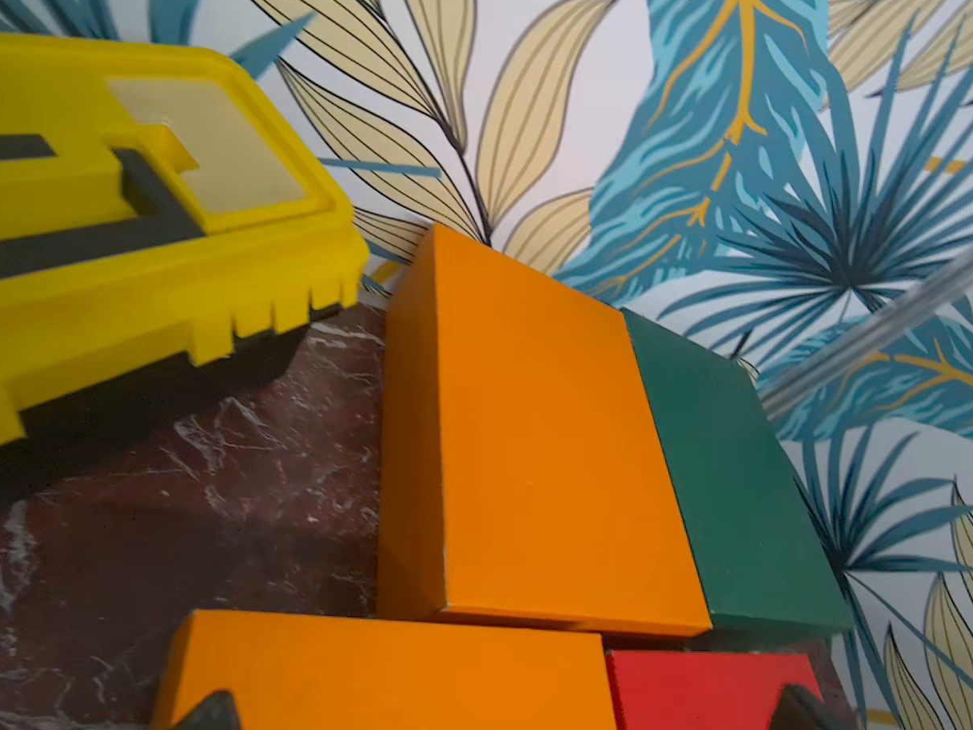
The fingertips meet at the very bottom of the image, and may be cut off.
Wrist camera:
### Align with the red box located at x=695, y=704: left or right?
Should be right.

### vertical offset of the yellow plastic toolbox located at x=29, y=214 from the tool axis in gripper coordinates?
It's 50 millimetres up in the gripper's frame.

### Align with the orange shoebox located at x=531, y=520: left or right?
Should be right.

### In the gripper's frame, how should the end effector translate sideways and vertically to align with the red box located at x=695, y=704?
The gripper should go 138 millimetres right and 269 millimetres down.

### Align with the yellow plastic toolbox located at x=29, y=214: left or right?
Should be left.

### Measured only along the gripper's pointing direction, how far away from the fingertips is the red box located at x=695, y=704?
Something like 193 millimetres.

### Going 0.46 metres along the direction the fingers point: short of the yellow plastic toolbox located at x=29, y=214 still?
no

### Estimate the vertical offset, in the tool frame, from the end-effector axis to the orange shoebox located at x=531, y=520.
You'd move 159 millimetres down.

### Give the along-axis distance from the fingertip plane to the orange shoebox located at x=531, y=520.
Approximately 250 millimetres.

